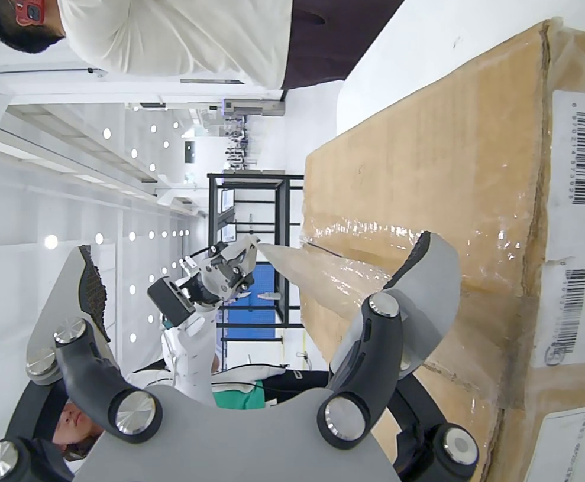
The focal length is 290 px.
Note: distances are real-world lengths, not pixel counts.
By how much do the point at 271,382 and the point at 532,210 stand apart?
0.85 m

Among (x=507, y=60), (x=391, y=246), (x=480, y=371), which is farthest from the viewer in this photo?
(x=391, y=246)

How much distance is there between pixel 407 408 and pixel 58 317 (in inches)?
4.19

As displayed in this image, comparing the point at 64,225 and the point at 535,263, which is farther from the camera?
the point at 64,225

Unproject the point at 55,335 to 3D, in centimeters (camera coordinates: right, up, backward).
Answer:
(-6.7, -2.7, -7.2)

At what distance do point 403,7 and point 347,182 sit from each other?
1.229ft

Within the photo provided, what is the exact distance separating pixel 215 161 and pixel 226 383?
5.65 meters

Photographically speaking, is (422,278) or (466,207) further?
(466,207)

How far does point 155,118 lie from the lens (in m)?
5.45

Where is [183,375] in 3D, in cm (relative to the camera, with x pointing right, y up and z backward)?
(-20.0, -24.7, -50.5)

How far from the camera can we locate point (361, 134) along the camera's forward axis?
0.770 feet

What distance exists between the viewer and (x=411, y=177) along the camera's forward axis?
175 millimetres

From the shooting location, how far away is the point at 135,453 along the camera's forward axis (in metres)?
0.05

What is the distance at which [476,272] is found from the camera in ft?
0.44

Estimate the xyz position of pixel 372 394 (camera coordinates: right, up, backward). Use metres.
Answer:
(0.017, -0.034, -0.066)

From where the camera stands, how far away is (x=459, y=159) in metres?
0.14

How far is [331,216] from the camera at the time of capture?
307 millimetres

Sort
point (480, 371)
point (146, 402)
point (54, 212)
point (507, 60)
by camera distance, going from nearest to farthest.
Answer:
point (146, 402)
point (507, 60)
point (480, 371)
point (54, 212)

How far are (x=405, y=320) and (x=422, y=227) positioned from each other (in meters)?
0.10

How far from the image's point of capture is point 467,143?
0.13 metres

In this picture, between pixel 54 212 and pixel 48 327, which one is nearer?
pixel 48 327

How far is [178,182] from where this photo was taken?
19.613 ft

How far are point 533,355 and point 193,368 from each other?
514 millimetres
